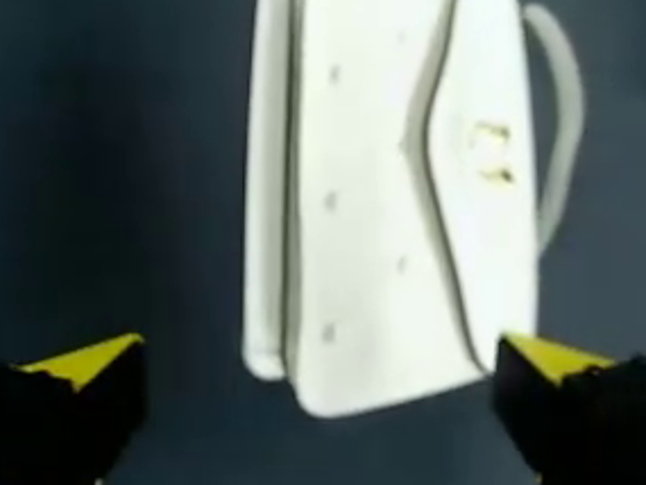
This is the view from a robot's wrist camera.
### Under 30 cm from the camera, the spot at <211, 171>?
yes

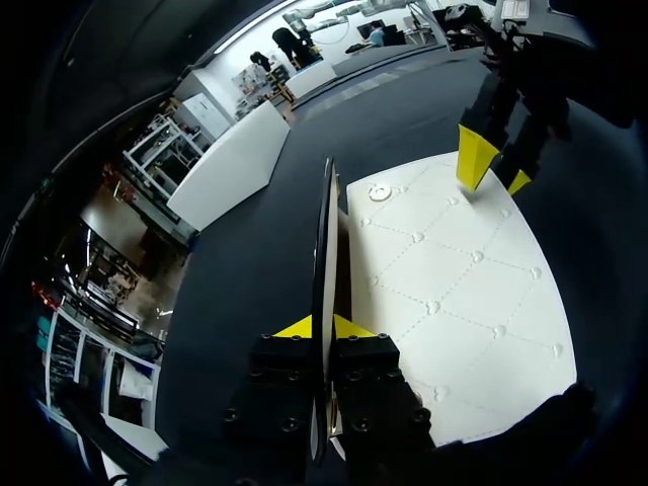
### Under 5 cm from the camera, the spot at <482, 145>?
no

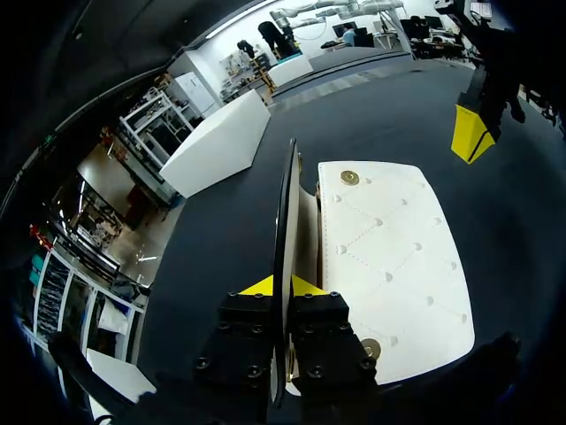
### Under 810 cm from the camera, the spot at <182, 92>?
yes

